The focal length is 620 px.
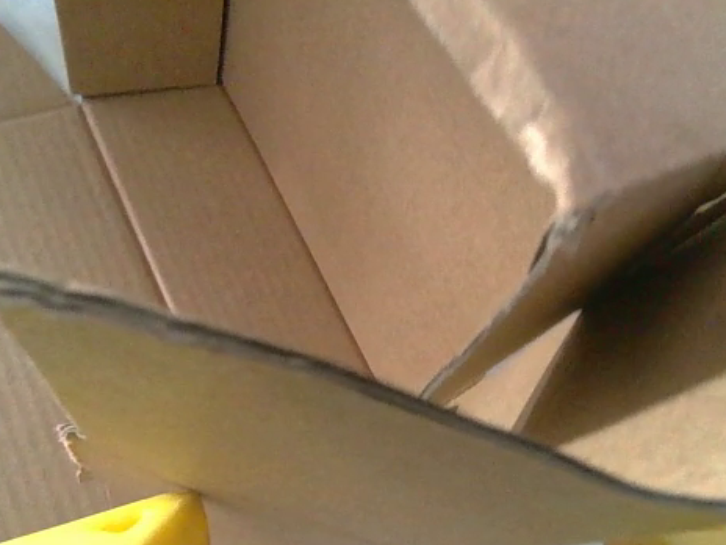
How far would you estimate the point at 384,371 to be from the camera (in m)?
0.194

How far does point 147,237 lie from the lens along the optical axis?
201 millimetres

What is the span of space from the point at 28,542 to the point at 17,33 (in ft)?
0.665

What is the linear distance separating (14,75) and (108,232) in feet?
0.220

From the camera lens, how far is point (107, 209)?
20.2 centimetres

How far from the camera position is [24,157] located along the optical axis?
203mm

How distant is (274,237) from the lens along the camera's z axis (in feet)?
0.689

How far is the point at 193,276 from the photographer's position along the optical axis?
0.650 feet

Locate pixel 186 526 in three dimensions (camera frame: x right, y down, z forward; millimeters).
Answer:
(-25, 36, 87)

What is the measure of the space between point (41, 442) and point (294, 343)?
0.074m

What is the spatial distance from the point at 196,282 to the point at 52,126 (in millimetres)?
73

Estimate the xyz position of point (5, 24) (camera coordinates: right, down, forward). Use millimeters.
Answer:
(-124, -86, 223)

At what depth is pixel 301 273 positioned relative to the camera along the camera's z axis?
206 millimetres

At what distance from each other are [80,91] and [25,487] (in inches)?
4.93

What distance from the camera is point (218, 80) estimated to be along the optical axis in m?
0.229

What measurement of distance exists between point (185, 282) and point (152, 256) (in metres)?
0.014

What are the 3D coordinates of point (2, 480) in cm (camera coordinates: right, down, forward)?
(-9.3, 5.4, 16.3)

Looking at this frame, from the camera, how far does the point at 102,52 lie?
0.655ft
